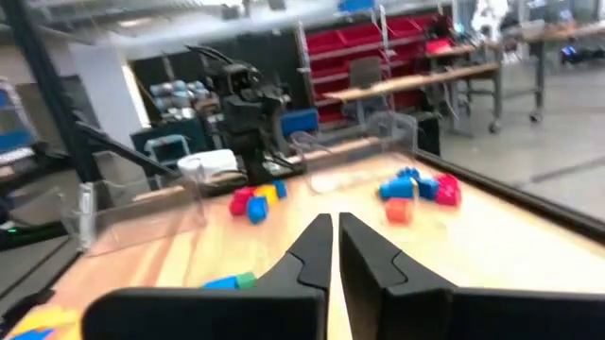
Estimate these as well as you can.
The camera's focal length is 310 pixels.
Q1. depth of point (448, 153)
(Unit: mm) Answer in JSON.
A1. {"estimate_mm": 3188}

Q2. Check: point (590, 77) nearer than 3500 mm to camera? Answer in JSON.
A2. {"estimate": false}

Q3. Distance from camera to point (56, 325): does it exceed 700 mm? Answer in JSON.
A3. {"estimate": false}

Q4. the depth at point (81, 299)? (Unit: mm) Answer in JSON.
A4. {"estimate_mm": 436}

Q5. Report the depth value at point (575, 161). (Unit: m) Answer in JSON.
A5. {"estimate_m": 2.416}

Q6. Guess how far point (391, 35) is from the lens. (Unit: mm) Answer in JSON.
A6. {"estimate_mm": 3977}

